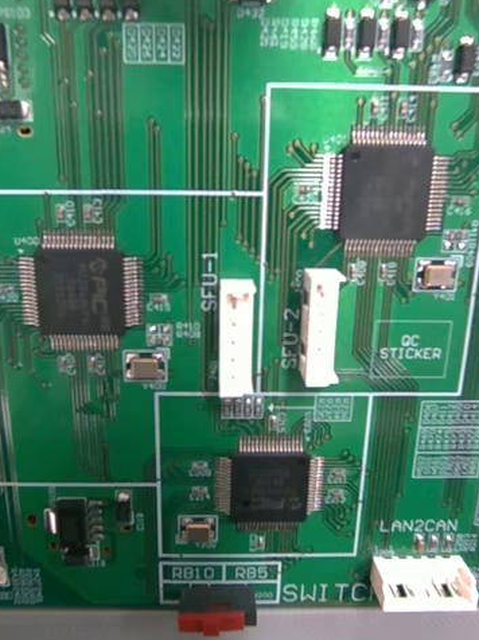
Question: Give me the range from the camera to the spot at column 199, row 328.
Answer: 62 mm

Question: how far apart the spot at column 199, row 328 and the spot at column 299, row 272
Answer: 13 mm

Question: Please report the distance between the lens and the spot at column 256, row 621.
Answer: 68 mm

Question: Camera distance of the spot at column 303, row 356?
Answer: 62 mm

